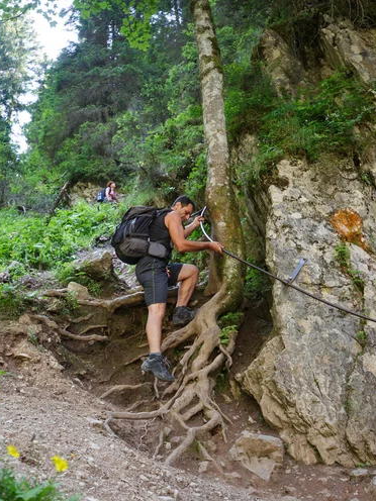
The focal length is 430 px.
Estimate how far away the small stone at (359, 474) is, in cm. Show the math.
Edges: (349, 473), (369, 473)
True span ≈ 22.4 cm
Span in the image = 369 - 349 = 20 px
Distance = focal length · true span / span in the image = 430 · 22.4 / 20 = 481.6 cm
